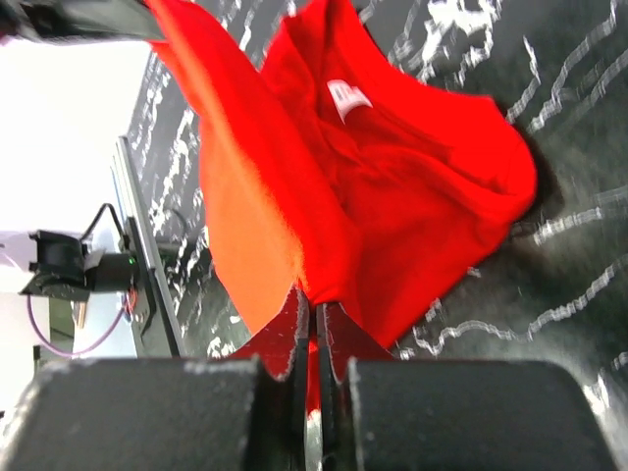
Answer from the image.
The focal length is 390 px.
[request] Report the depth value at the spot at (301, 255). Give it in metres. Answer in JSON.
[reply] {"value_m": 0.130}
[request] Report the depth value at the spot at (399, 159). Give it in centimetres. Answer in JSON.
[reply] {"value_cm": 21.2}
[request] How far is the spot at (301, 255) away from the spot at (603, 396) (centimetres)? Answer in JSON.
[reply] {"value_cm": 13.3}
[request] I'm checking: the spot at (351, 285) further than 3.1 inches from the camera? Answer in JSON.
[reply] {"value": true}
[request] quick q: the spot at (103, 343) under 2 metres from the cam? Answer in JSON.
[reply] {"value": true}
